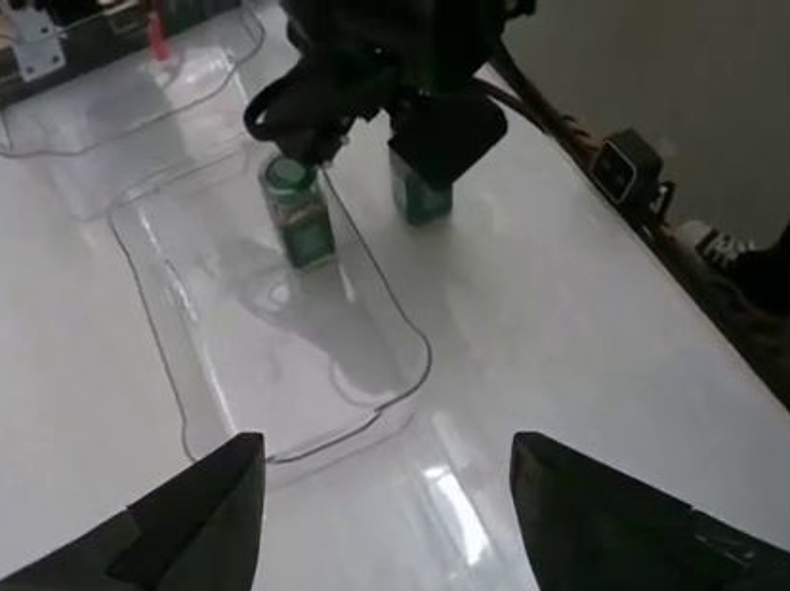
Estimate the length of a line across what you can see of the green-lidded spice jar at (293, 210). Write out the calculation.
Real size ~ 4.1 cm
Opposite edges: (271, 218), (322, 201)
Apparent size = sqrt((322 - 271)**2 + (218 - 201)**2) = 54 px
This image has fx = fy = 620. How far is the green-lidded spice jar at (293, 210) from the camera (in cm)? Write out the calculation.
Distance from the camera = focal length * real size / apparent size = 620 * 4.1 / 54 = 47.1 cm
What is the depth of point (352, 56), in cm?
35.6
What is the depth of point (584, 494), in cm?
8.0
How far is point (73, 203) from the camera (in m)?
0.62
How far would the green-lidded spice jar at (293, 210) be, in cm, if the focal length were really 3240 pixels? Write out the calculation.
Distance from the camera = focal length * real size / apparent size = 3240 * 4.1 / 54 = 246.0 cm
